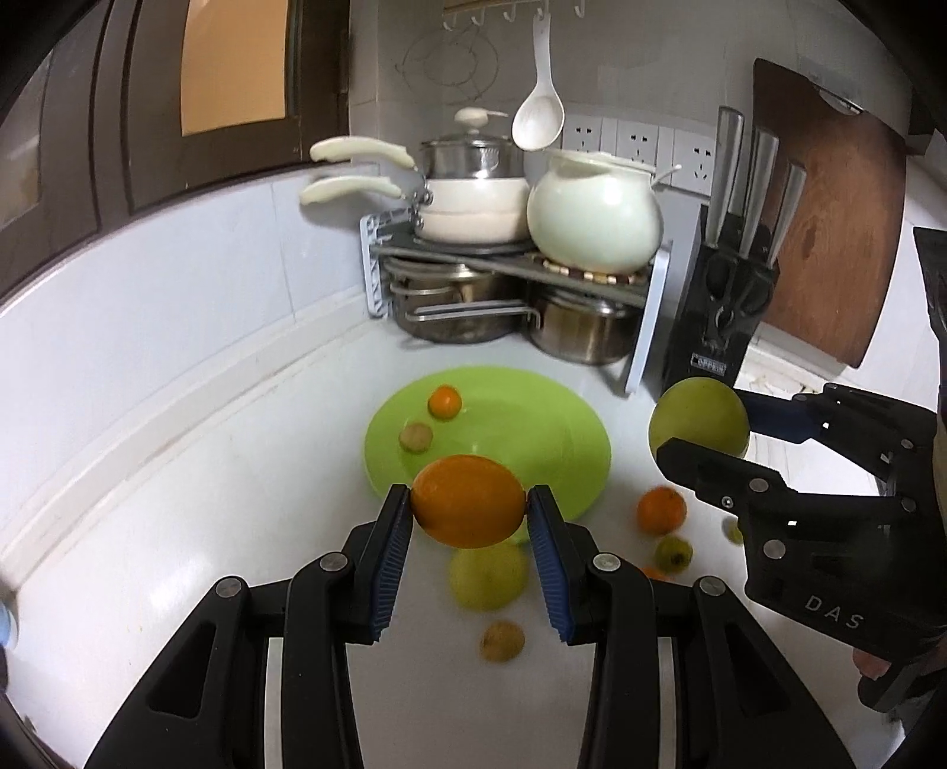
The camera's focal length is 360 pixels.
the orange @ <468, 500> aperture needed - 3.7 centimetres.
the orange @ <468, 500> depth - 10.7 centimetres.
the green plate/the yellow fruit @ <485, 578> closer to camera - The yellow fruit.
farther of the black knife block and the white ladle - The white ladle.
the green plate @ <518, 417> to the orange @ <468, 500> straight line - 26.7 centimetres.
